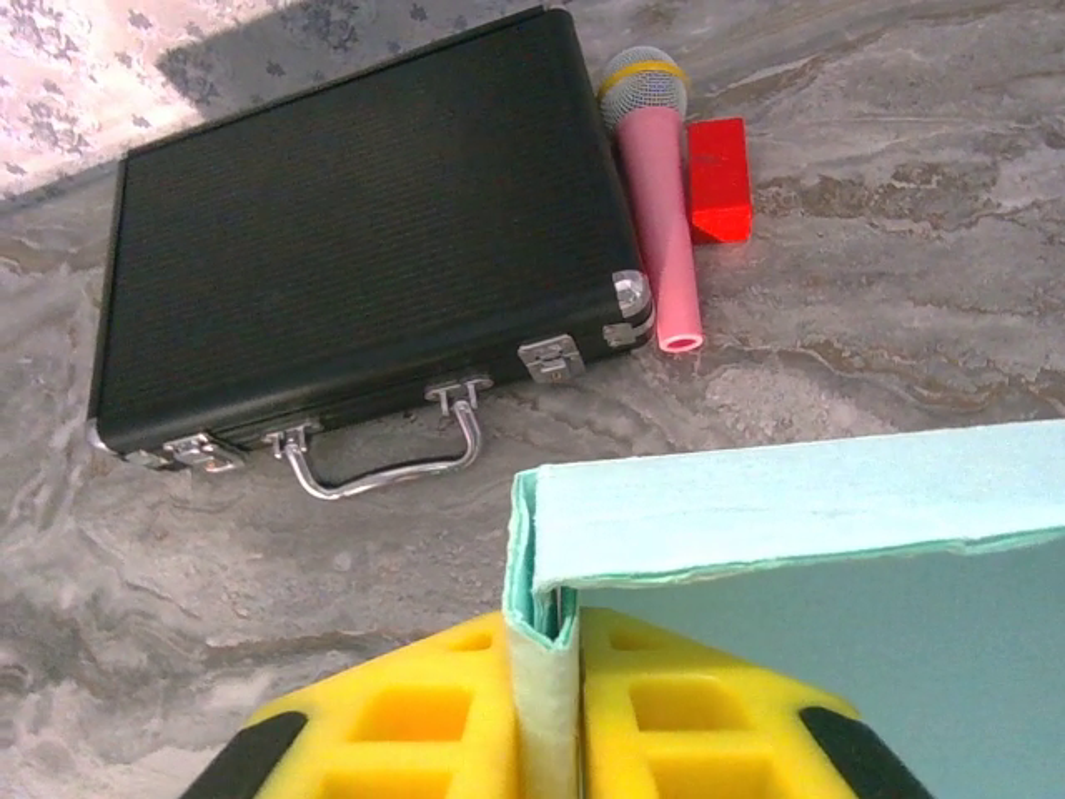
If a scanner swept across the photo starting from its left edge, which would it reach first, the handle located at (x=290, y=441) or the red block located at (x=719, y=175)? The handle.
If the handle tows the red block located at (x=719, y=175) behind it, which way is the pair heading in the image, left or right? Left.
